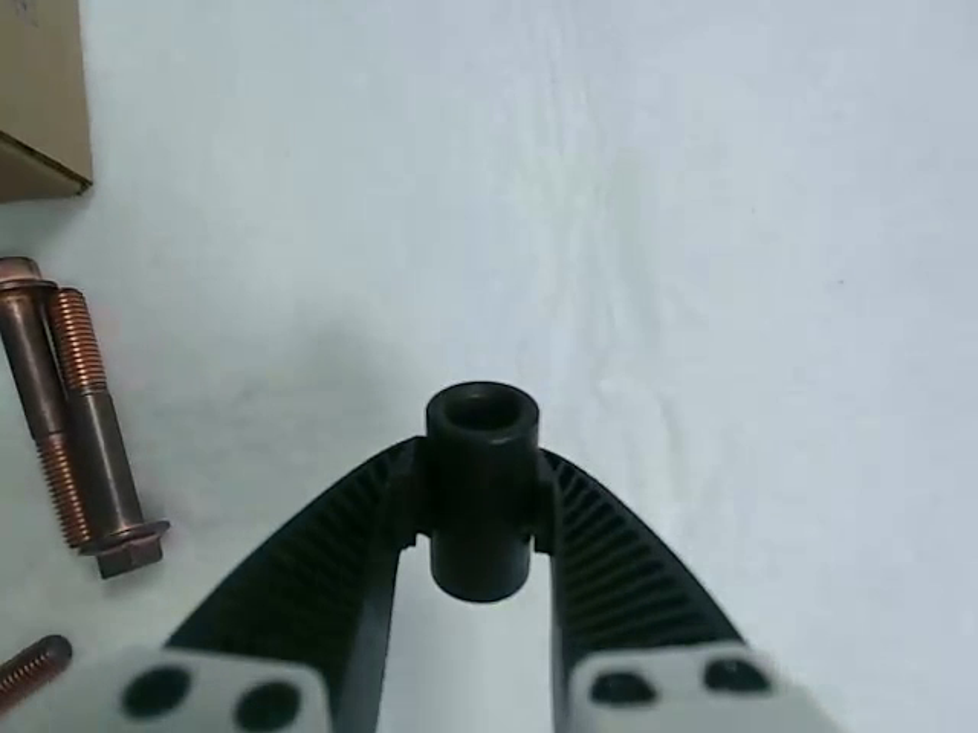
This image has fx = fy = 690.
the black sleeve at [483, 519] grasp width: 2.2 centimeters
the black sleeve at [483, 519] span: 4.3 centimeters
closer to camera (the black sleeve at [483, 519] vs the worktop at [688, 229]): the black sleeve
